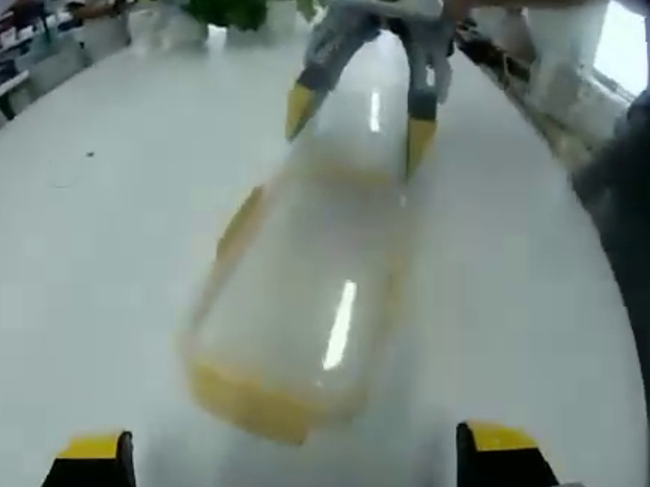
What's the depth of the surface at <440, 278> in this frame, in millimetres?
The depth is 204 millimetres.
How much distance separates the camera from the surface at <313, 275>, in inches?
Roughly 7.8 inches from the viewpoint.
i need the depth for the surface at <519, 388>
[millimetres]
Estimated at 153 millimetres.
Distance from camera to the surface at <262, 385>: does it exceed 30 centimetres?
no
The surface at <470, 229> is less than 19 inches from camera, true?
yes
